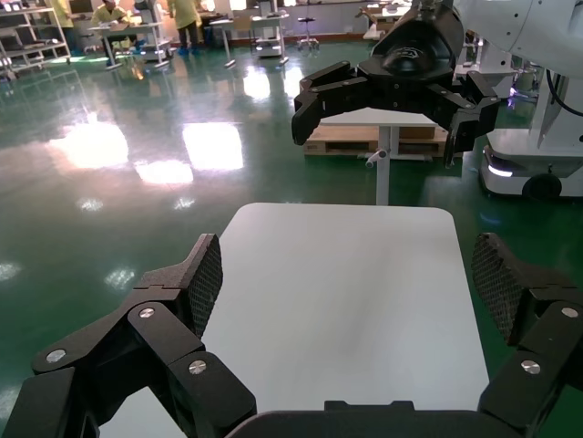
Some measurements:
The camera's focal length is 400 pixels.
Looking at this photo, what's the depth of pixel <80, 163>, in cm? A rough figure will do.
About 372 cm.
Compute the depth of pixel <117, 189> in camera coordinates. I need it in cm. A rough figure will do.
Roughly 331 cm.
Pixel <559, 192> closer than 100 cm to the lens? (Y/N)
N.
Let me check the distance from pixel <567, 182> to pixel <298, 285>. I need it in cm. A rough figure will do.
Just about 256 cm.
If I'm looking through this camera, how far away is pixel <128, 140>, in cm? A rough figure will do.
Estimated at 410 cm.
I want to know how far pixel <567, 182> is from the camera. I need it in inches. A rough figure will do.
100 in from the camera.
